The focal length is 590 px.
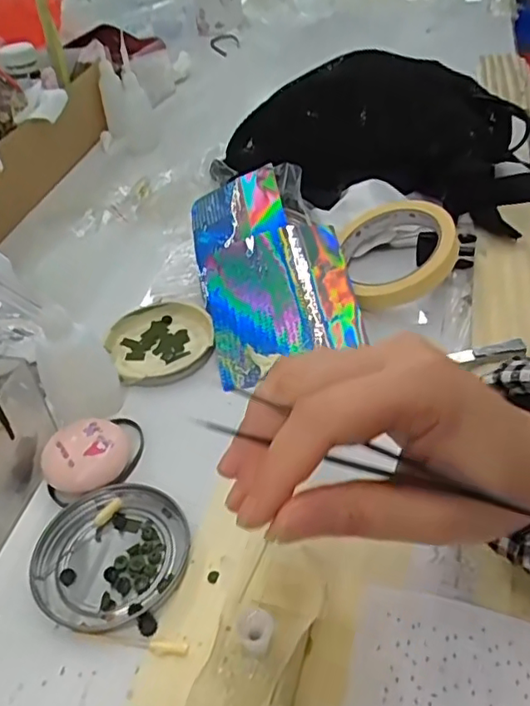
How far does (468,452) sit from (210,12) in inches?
41.24

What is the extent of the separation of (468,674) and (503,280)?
0.934 feet

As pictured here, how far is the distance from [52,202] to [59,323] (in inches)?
13.28

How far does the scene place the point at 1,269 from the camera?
398mm

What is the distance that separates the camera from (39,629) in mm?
284

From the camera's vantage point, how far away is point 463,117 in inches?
22.47

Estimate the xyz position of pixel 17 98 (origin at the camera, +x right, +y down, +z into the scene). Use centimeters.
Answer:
(-24.5, -25.2, 59.3)

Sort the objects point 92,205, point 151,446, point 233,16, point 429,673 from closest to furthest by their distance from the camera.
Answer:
point 429,673
point 151,446
point 92,205
point 233,16

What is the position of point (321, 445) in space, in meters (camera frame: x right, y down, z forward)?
(0.018, 0.030, 0.189)

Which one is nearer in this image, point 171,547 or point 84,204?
point 171,547

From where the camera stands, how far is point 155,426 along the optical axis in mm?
372

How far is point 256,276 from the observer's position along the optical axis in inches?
17.40

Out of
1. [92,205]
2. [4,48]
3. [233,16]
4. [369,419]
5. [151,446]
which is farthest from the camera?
[233,16]

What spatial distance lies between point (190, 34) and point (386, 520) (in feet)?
3.58

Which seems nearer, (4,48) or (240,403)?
(240,403)

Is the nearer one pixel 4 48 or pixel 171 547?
pixel 171 547

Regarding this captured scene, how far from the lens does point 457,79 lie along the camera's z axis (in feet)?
1.86

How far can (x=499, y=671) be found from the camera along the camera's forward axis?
25.2 centimetres

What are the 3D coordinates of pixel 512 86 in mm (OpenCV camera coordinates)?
(323, -348, 777)

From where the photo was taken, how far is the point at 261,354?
405 millimetres

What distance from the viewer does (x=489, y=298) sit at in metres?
0.44

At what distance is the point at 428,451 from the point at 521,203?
362 mm

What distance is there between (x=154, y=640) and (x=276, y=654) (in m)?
0.07
